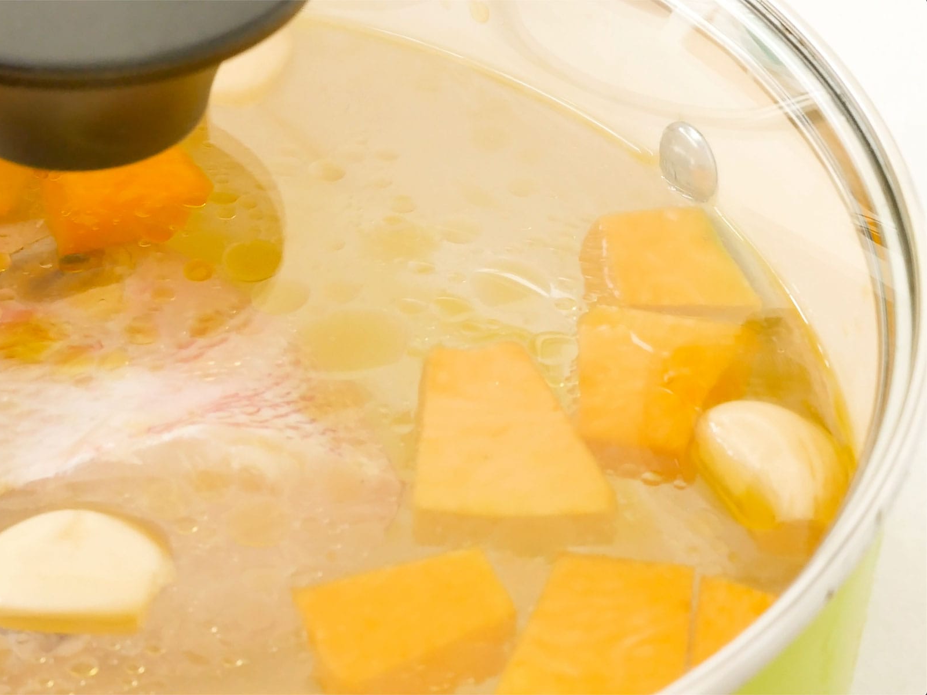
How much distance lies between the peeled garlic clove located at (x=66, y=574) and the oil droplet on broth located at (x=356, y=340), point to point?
About 5.8 cm

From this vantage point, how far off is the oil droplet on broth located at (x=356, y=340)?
About 24.0 cm

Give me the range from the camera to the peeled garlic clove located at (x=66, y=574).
About 20.8 cm

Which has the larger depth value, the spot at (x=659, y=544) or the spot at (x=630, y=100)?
The spot at (x=630, y=100)

